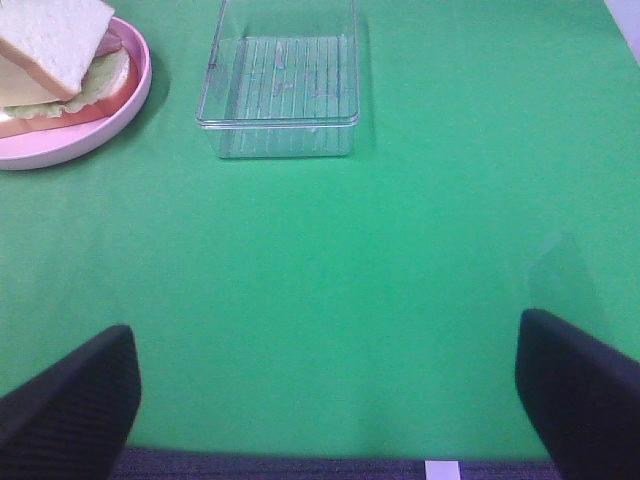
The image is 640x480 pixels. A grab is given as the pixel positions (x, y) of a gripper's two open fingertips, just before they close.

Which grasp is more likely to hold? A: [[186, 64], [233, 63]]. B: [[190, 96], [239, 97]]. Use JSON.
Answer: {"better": "B", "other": "off_balance"}

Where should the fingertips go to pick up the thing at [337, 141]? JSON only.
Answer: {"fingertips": [[189, 109], [237, 99]]}

